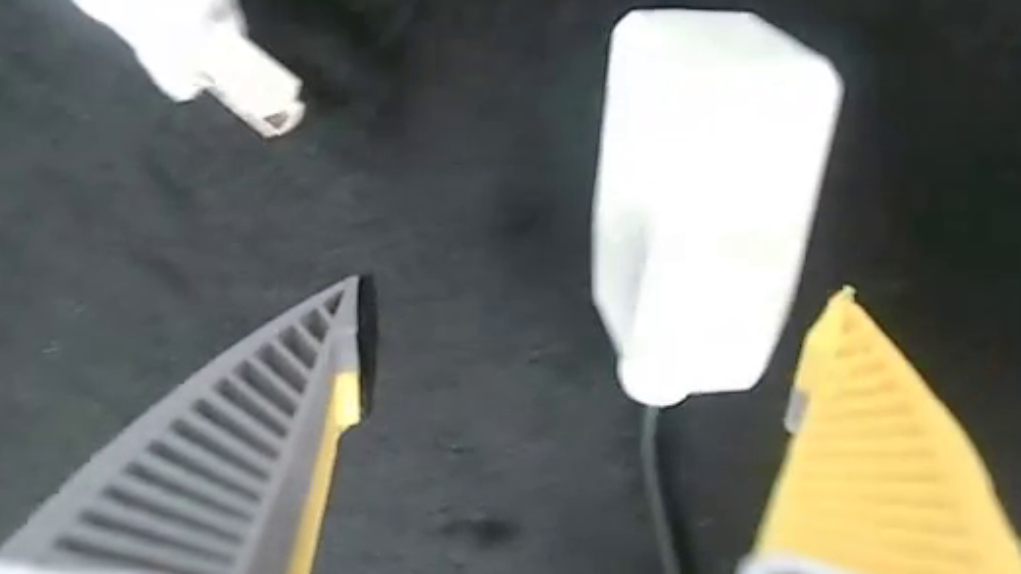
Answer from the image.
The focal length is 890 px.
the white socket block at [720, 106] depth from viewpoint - 11 centimetres
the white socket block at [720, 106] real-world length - 6 centimetres
